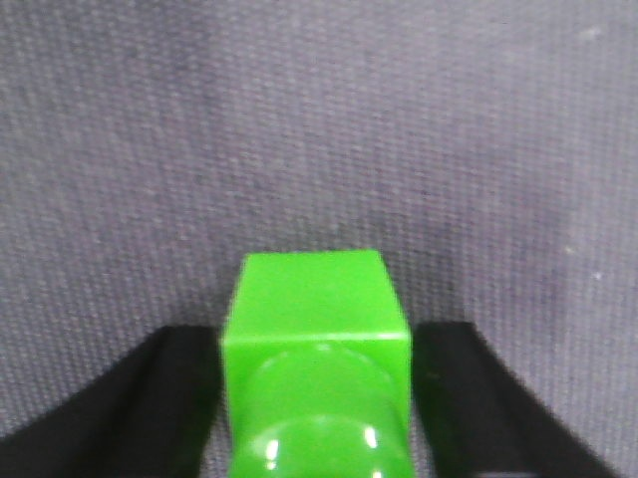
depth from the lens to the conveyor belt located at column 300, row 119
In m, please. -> 0.098 meters.
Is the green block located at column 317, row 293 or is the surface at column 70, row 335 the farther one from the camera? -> I think the surface at column 70, row 335.
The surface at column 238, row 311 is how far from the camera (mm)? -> 86 millimeters from the camera.
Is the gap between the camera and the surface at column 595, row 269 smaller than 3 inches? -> Nope
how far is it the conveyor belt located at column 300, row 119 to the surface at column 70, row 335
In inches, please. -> Somewhere around 3.0 inches.
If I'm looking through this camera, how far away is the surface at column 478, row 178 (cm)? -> About 10.5 centimeters from the camera.
